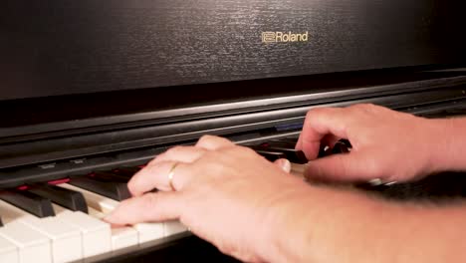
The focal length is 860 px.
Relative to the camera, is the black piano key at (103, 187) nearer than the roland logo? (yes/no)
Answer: Yes
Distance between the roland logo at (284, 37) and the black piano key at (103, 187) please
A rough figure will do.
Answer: Around 36 cm
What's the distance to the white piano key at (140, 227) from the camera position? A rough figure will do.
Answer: Around 70 cm
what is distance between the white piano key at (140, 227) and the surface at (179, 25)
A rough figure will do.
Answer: Around 30 cm
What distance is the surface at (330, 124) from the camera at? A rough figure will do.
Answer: Around 88 cm
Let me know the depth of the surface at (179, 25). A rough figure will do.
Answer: Around 93 cm
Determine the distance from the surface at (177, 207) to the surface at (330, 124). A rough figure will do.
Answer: Around 24 cm
